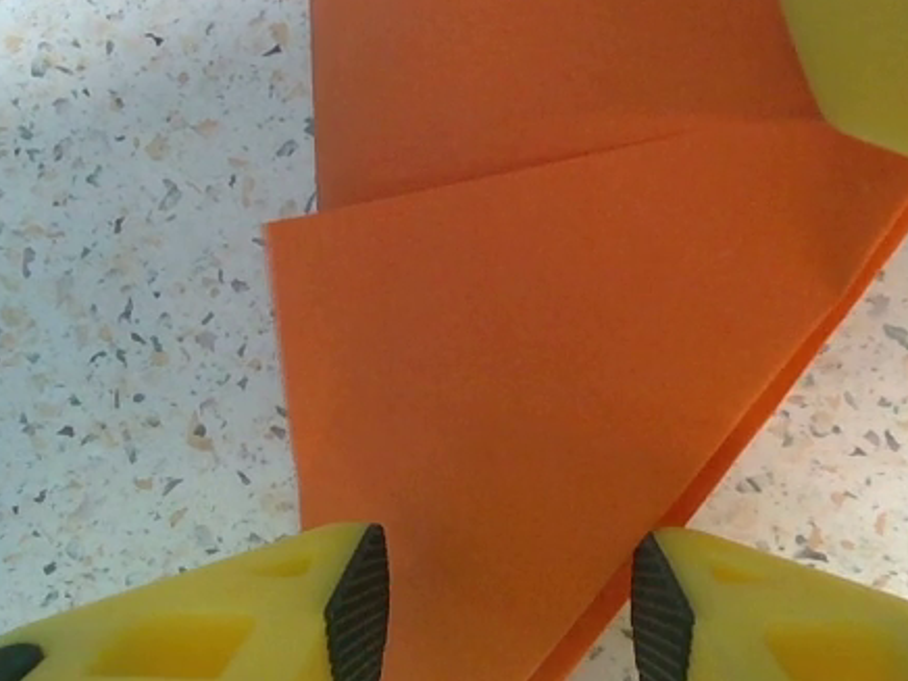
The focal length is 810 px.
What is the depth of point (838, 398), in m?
0.113
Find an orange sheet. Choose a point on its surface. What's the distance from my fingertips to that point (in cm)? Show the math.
Where the fingertips would meet: pixel (508, 565), depth ≈ 9.3 cm
Orange sheet: pixel (619, 232), depth ≈ 11.4 cm
Forward = object depth − fingertip depth = 11.4 − 9.3 = 2.1 cm
Right of the fingertips ≈ 1.6 cm
Down from the fingertips ≈ -3.9 cm
Total distance = √(forward² + right² + down²) = √(2.1² + 1.6² + (-3.9)²) = 4.7 cm
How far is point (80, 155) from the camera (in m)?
0.136
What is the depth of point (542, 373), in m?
0.114
